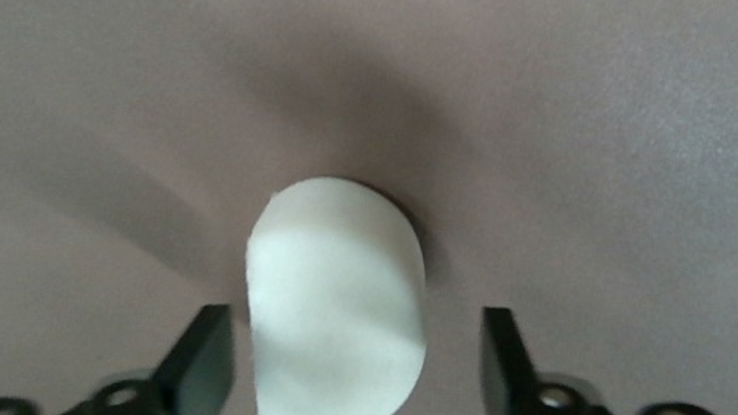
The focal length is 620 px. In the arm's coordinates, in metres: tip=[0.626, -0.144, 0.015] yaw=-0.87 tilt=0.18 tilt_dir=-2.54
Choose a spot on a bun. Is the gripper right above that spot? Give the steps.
Bun: pixel (338, 310)
Going straight down, the gripper lands at: (355, 358)
Error right in the image: about -0.002 m
Error up in the image: about 0.026 m
Image right, in the arm's axes = (cos(yaw), sin(yaw)) = (cos(-0.87), sin(-0.87)) = (0.645, -0.764)
Image up, in the arm's axes = (-sin(yaw), cos(yaw)) = (0.764, 0.645)
Move = error right * image right + error up * image up = -0.002 * (0.645, -0.764) + 0.026 * (0.764, 0.645) = (0.019, 0.018) m
Goal = tip + move = (0.626, -0.144) + (0.019, 0.018) = (0.645, -0.126) m
Length of the move = sqrt(0.019^2 + 0.018^2) = 0.026 m
Lined up (within 0.02 m)? 0.026 >= 0.02, so no
